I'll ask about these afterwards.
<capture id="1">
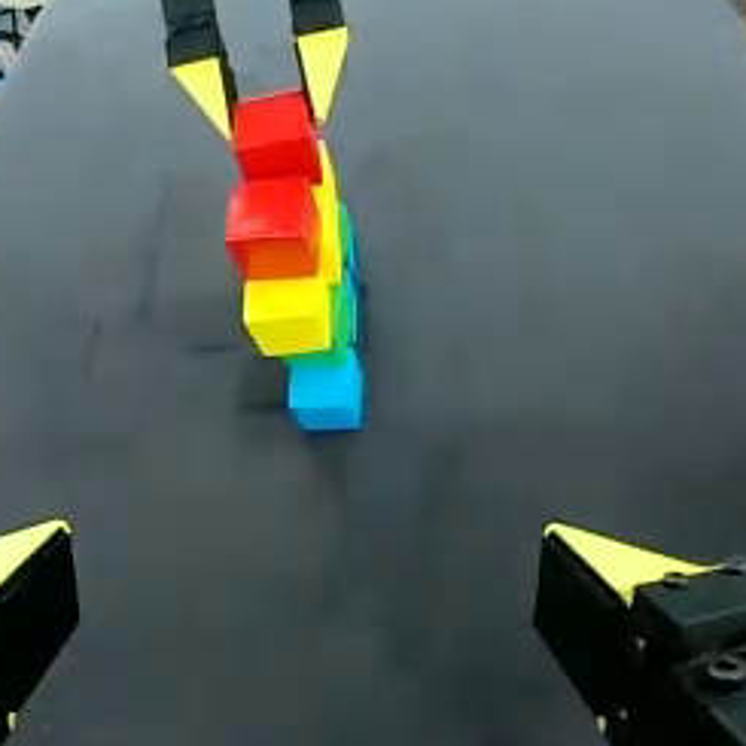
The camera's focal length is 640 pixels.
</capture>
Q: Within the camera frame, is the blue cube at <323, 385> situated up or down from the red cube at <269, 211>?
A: down
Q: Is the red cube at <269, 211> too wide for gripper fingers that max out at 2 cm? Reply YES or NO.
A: YES
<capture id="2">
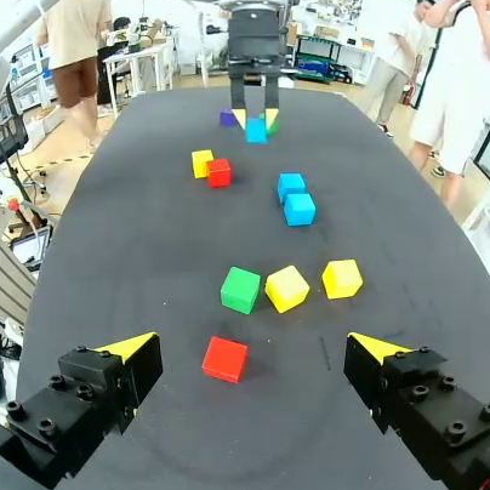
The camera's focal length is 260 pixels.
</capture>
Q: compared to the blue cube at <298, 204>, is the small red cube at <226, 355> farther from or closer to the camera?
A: closer
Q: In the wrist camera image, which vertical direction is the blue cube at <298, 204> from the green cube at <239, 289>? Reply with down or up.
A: up
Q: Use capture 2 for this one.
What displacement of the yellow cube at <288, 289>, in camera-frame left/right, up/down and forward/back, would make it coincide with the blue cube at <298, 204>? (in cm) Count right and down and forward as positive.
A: +2, -9, +8
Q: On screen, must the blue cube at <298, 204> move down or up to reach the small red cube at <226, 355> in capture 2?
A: down
